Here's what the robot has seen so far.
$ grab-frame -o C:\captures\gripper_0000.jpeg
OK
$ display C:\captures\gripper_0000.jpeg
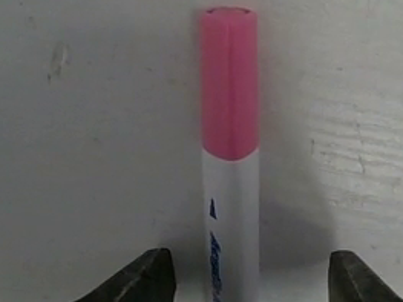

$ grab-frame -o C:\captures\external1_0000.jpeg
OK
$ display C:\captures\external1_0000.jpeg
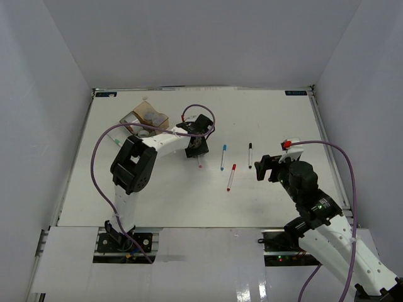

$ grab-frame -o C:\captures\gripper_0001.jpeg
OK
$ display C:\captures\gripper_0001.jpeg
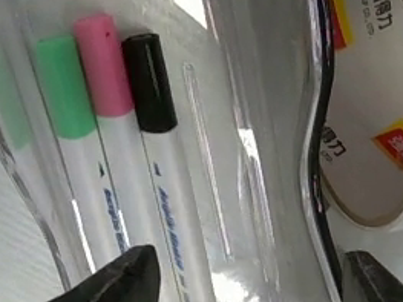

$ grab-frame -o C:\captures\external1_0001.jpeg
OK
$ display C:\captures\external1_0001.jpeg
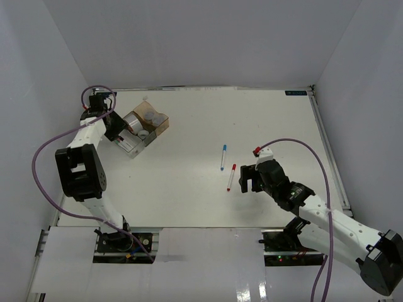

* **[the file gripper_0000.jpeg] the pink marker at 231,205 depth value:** 142 millimetres
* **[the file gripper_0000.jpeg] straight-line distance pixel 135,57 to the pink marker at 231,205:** 40 millimetres
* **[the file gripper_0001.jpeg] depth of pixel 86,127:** 198 millimetres
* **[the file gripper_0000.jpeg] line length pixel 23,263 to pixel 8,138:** 32 millimetres
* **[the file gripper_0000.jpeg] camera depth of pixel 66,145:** 140 millimetres
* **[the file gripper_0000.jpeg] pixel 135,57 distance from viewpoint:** 133 millimetres
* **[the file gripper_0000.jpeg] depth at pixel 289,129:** 140 millimetres
